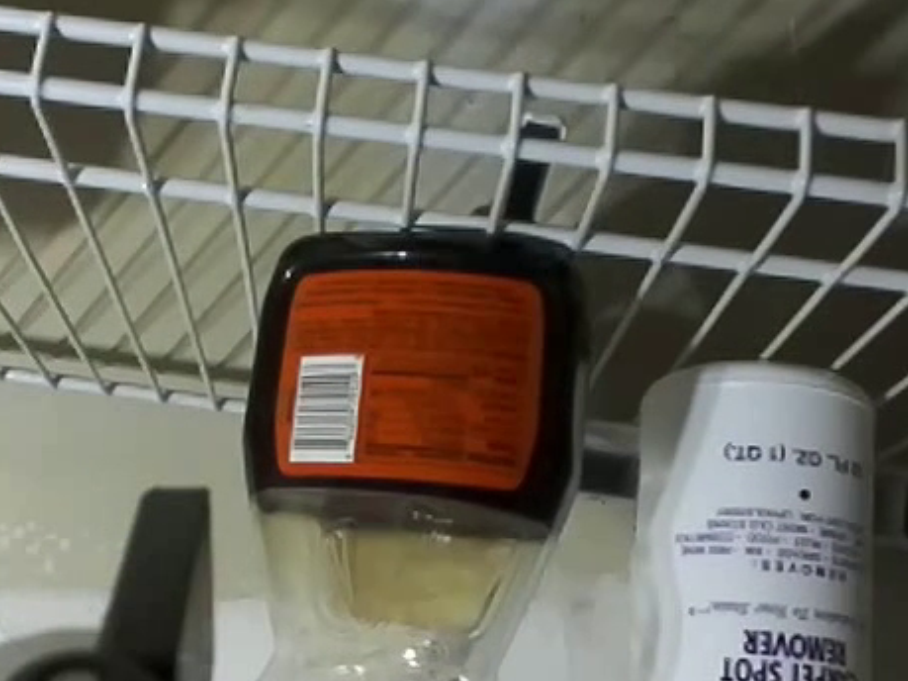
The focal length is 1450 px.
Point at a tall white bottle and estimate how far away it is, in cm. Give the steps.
Location: (752, 509)
Edges: (644, 607), (868, 618)
Apparent size = √((868 − 644)² + (618 − 607)²) = 224 px
Physical size ≈ 7.0 cm
Depth = focal length × physical size / apparent size = 1450 × 7.0 / 224 = 45.3 cm
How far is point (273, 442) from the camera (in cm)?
41.8
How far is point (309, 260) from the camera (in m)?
0.429
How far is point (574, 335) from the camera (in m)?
0.424
